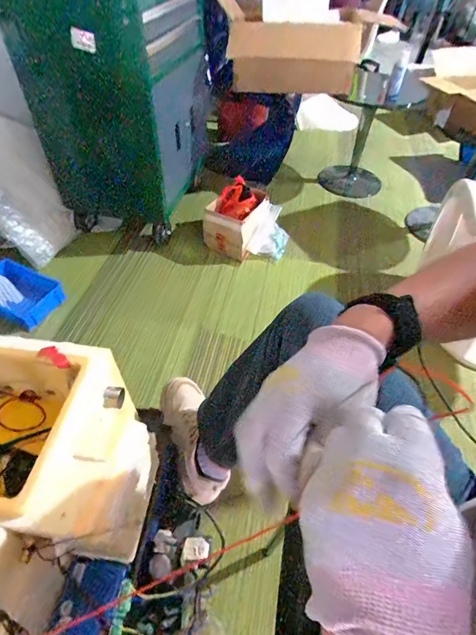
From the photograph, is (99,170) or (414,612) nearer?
(414,612)

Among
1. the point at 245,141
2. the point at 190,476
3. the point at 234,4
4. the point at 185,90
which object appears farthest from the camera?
the point at 245,141

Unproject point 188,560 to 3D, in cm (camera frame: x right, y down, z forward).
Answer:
(-9.5, 46.4, 67.9)

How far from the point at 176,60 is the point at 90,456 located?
145.2 centimetres

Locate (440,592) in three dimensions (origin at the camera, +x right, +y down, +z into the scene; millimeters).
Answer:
(87, 118, 153)

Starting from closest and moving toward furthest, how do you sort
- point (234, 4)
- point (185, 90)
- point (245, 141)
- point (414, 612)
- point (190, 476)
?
point (414, 612), point (190, 476), point (185, 90), point (234, 4), point (245, 141)

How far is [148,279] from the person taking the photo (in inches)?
61.01

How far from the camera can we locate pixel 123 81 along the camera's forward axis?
1210mm

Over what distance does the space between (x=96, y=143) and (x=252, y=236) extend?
28.31 inches

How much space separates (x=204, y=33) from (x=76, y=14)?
594mm

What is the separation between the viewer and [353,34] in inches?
51.41

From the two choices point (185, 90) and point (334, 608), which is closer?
point (334, 608)

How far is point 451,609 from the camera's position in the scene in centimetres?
15.1

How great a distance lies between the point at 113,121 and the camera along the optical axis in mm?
1341

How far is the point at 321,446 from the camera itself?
0.25m

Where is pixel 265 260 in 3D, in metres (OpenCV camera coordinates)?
(0.120, -0.245, 1.536)

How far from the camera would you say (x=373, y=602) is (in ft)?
0.53

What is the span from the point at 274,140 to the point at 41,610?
224.5cm

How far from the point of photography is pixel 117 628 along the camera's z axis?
1.497ft

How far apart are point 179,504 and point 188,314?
975 mm

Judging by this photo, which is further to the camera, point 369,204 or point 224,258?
point 369,204

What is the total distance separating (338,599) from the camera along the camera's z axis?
0.553ft

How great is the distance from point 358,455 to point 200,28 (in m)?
1.74
